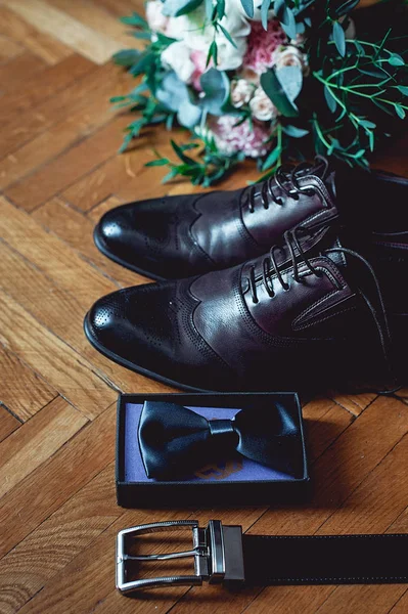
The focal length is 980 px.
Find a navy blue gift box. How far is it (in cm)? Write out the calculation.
Location: (213, 476)
Edges: (117, 455), (305, 459)
Apparent size = sqrt((305 - 117)^2 + (459 - 455)^2) = 188 px
Actual size ≈ 13.0 cm
Distance from the camera = focal length * actual size / apparent size = 980 * 13.0 / 188 = 67.8 cm
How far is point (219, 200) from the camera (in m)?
0.789
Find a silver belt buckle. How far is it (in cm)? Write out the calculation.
Location: (204, 553)
Edges: (117, 562), (241, 550)
Apparent size = sqrt((241 - 117)^2 + (562 - 550)^2) = 125 px
Actual size ≈ 8.2 cm
Distance from the camera = focal length * actual size / apparent size = 980 * 8.2 / 125 = 64.3 cm
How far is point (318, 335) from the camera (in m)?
0.695
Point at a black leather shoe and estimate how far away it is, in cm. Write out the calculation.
Location: (253, 323)
Edges: (87, 336), (383, 313)
Apparent size = sqrt((383 - 87)^2 + (336 - 313)^2) = 297 px
Actual size ≈ 21.5 cm
Distance from the camera = focal length * actual size / apparent size = 980 * 21.5 / 297 = 70.9 cm
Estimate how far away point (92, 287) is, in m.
0.806
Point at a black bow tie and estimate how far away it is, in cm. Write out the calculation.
Location: (216, 440)
Edges: (138, 436), (300, 440)
Apparent size = sqrt((300 - 138)^2 + (440 - 436)^2) = 162 px
Actual size ≈ 11.1 cm
Distance from the camera = focal length * actual size / apparent size = 980 * 11.1 / 162 = 67.1 cm
